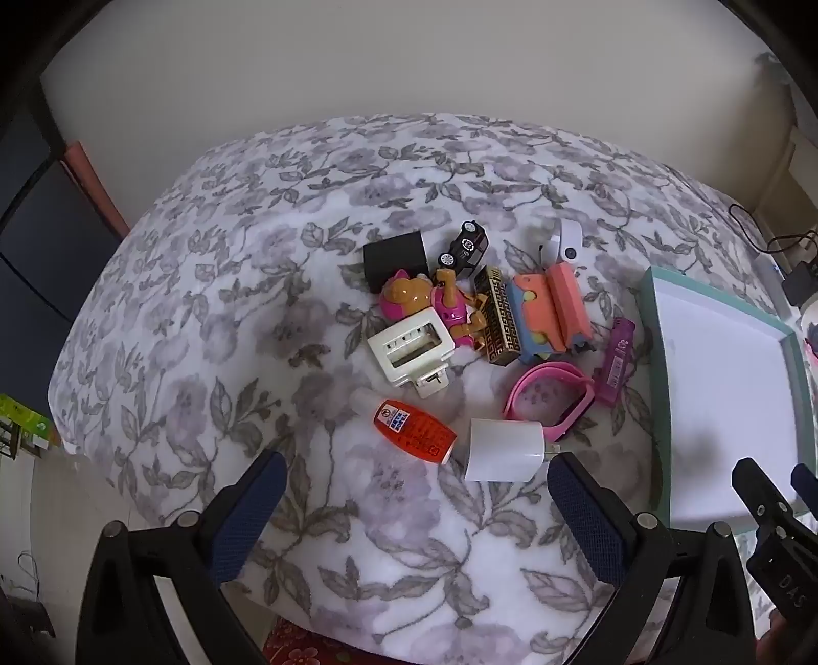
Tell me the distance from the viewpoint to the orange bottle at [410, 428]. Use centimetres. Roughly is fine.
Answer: It's 19 cm away.
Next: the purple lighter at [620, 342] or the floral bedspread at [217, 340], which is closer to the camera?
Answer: The purple lighter is closer to the camera.
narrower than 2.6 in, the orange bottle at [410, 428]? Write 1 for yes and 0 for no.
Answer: 1
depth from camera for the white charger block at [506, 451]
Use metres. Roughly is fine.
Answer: Roughly 0.16 m from the viewpoint.
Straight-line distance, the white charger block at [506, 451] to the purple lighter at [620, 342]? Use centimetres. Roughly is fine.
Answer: I'd say 14 cm.
